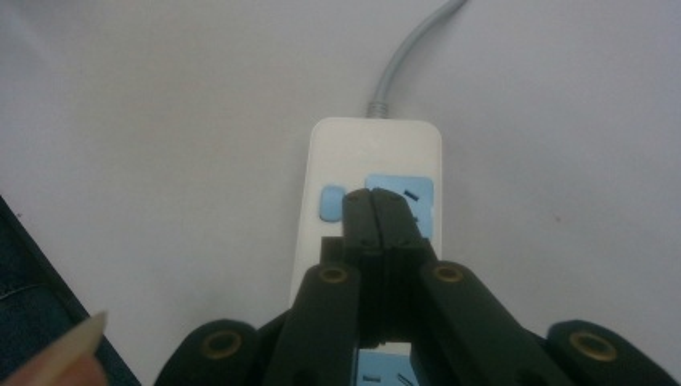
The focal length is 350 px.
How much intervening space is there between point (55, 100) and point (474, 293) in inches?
11.60

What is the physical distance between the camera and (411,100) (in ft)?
0.741

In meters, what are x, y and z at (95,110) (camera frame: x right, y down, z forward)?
(-0.167, -0.056, 0.236)

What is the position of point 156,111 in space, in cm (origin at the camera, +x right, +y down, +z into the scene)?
(-12.3, -5.4, 23.4)

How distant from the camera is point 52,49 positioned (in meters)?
0.254

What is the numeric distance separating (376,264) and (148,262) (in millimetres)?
175

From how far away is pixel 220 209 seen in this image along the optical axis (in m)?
0.211

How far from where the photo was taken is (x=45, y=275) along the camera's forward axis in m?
0.210

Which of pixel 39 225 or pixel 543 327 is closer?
pixel 543 327

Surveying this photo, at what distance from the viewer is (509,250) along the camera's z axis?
194mm

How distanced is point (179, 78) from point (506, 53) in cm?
22.4

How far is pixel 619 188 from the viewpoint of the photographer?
0.664 ft

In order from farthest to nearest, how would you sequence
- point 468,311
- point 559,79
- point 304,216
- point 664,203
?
point 559,79, point 664,203, point 304,216, point 468,311

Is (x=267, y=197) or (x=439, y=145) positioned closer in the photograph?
(x=439, y=145)

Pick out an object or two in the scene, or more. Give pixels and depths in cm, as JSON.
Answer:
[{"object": "power strip", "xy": [373, 151], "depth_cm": 18.6}]

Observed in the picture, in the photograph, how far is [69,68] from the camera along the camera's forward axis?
24.8cm

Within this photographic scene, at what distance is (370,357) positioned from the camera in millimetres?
151

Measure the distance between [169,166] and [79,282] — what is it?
0.083m
